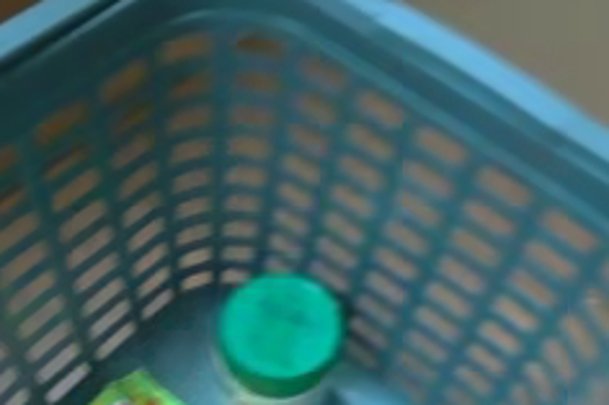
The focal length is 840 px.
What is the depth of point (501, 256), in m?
0.395
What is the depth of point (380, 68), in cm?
37.4
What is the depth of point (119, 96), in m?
0.383
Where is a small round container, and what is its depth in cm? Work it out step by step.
Position in the image: (279, 318)
Endpoints: (218, 357), (336, 357)
Size in pixels = 336 − 218 = 118 px
True size ≈ 6.2 cm
Depth = focal length × true size ÷ size in pixels = 840 × 6.2 ÷ 118 = 44.1 cm
